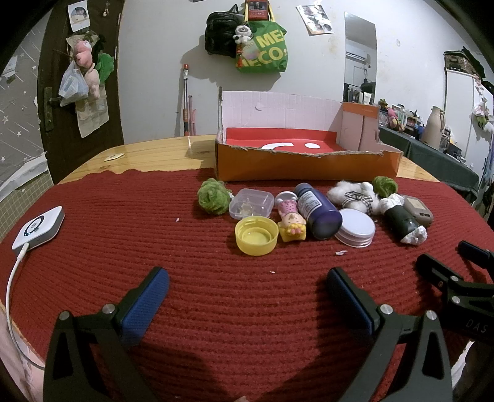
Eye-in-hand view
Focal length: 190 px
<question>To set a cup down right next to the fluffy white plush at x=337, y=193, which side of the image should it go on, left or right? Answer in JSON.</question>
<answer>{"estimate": "right"}</answer>
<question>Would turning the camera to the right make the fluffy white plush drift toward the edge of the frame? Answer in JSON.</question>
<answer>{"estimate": "no"}</answer>
